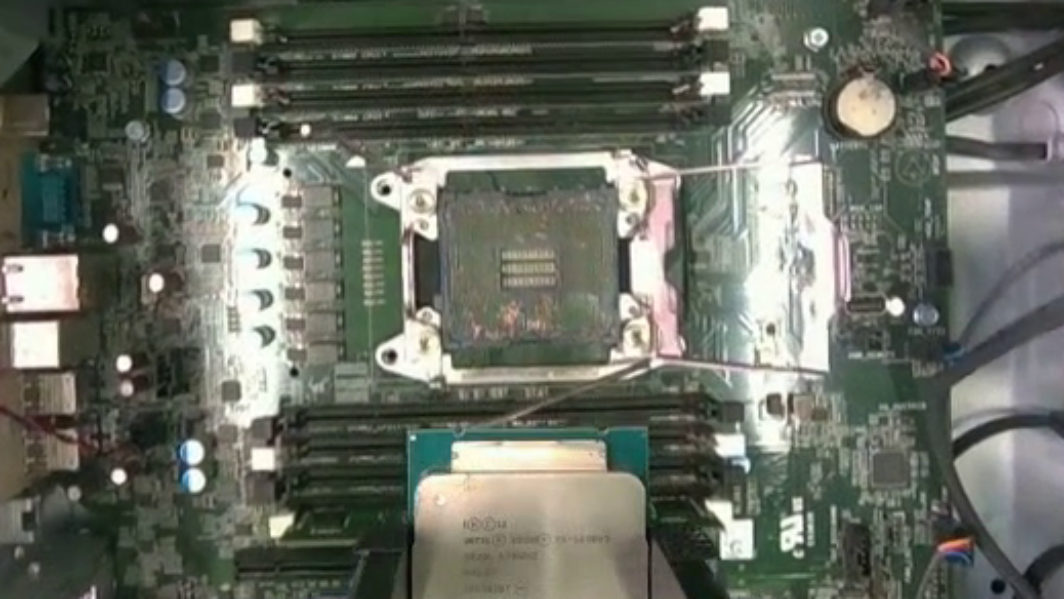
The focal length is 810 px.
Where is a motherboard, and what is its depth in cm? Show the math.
Pixel: (353, 226)
Edge pixels: (19, 318), (944, 318)
Apparent span = 944 - 19 = 925 px
Real span ≈ 30.0 cm
Depth = focal length · real span / apparent span = 810 · 30.0 / 925 = 26.3 cm
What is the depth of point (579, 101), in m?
0.272
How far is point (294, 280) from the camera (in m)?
0.272
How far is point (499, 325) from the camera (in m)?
0.271
